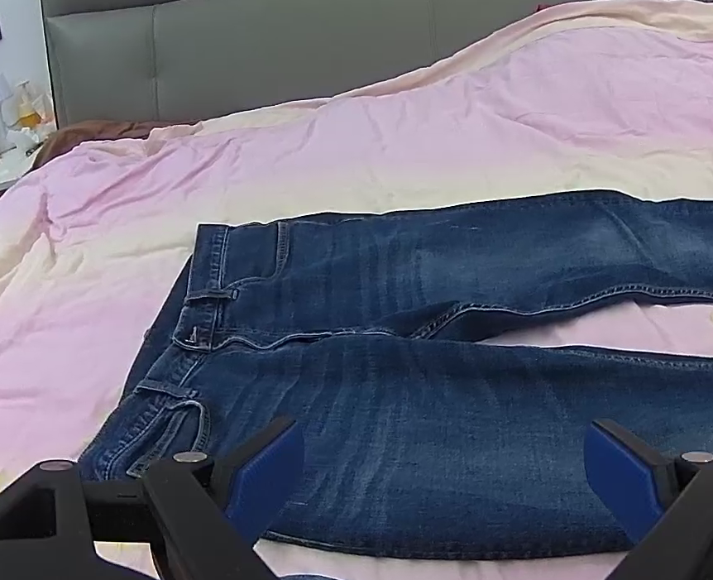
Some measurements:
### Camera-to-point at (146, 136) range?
1274 millimeters

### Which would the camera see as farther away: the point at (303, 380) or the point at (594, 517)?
The point at (303, 380)

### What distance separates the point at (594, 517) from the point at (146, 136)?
1189 millimeters

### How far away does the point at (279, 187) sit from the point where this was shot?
895 millimeters

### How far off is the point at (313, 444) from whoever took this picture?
489 millimeters

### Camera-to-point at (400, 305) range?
636 millimeters

